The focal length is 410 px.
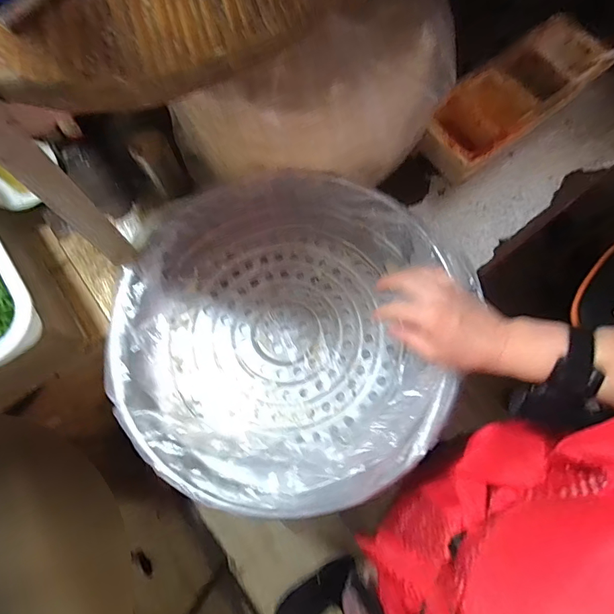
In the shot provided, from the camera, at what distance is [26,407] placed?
25.30 inches

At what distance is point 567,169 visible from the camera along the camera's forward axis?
0.632 meters

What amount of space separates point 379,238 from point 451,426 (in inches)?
12.51

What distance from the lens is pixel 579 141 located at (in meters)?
0.650

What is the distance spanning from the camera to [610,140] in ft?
2.114

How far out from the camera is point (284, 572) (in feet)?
3.777

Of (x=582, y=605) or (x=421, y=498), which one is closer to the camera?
(x=582, y=605)

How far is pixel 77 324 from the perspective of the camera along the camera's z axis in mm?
615

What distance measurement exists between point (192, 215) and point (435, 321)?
0.350 meters

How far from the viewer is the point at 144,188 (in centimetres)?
63.4

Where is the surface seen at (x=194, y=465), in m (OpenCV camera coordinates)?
(-0.120, 0.169, 0.442)

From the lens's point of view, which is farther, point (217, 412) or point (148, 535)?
point (148, 535)

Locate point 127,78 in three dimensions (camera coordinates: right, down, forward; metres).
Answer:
(-0.123, -0.156, 0.278)

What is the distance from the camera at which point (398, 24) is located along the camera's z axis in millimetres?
464

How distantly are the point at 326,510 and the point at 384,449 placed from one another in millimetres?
94

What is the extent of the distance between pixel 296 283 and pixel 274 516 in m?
0.291

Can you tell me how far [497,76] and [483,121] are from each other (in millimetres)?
79

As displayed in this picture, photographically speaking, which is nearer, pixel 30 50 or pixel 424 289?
pixel 30 50

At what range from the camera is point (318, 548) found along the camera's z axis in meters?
1.173

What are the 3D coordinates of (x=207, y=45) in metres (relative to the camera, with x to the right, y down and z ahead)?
(-0.070, -0.184, 0.285)

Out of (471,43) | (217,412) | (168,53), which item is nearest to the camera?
(168,53)

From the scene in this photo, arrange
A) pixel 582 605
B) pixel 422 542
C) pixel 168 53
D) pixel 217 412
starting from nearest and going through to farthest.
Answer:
1. pixel 582 605
2. pixel 168 53
3. pixel 422 542
4. pixel 217 412

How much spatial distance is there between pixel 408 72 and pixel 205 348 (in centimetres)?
42.6
